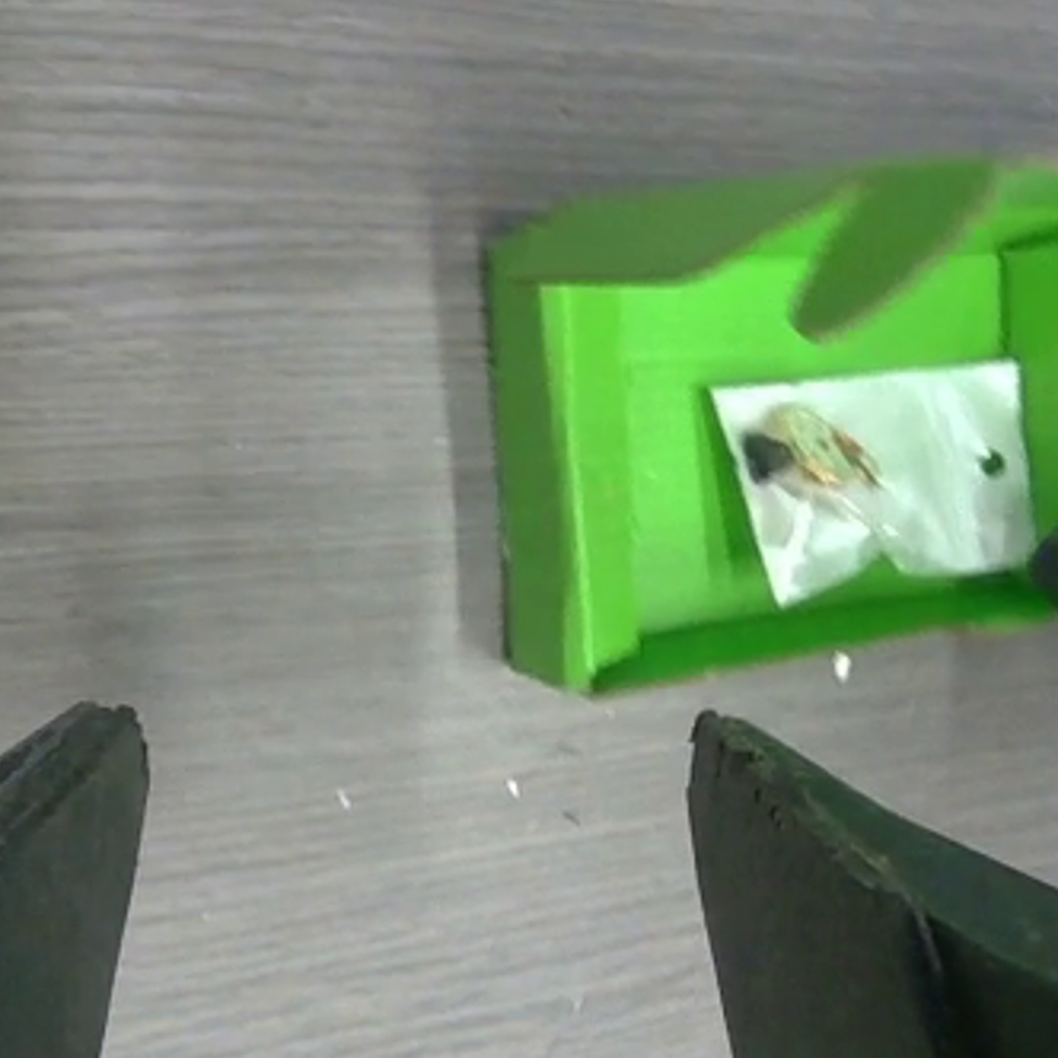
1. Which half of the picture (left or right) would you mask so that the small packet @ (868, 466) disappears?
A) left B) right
B
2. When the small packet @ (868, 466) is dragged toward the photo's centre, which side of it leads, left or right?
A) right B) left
B
